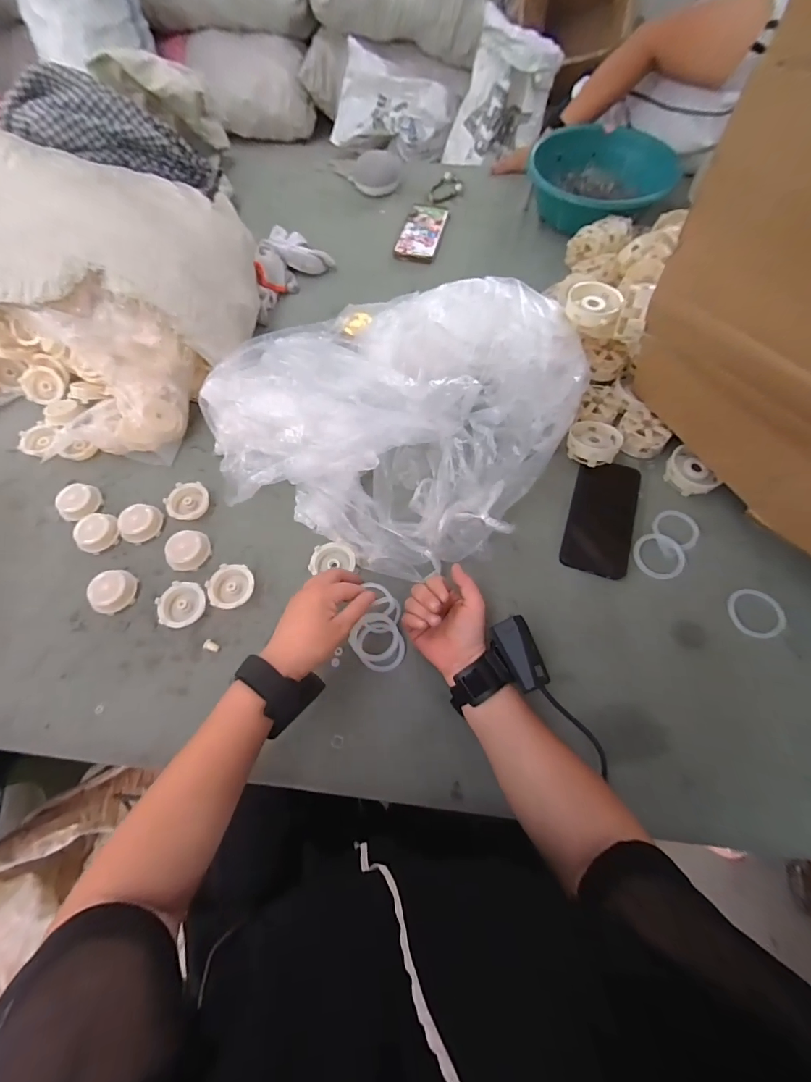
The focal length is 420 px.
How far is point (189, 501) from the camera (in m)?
0.553
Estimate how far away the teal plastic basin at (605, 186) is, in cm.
77.1
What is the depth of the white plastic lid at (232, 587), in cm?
50.9
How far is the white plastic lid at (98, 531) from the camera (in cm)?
54.1
